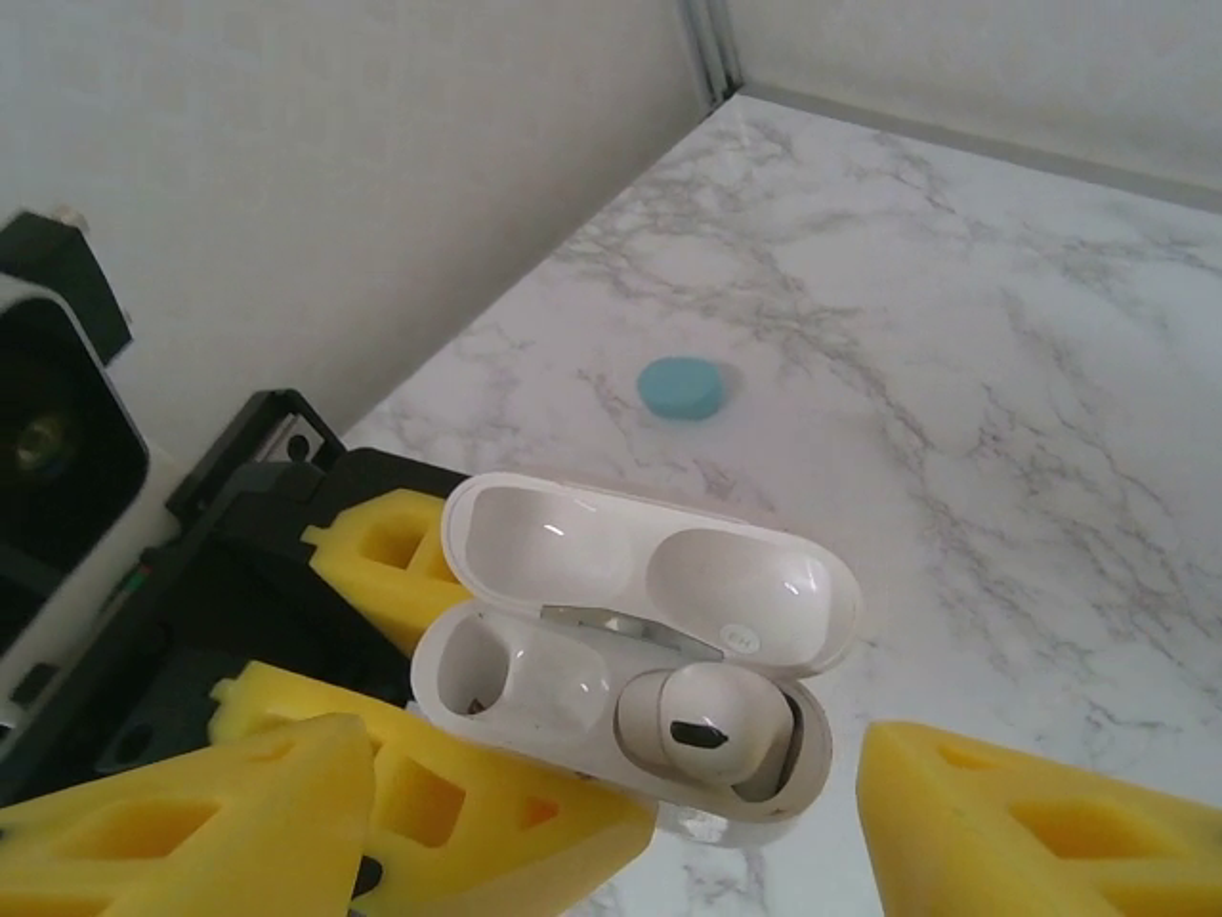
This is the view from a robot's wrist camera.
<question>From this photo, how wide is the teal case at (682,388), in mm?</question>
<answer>approximately 59 mm</answer>
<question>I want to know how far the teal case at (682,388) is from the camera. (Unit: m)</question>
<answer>approximately 0.517 m</answer>
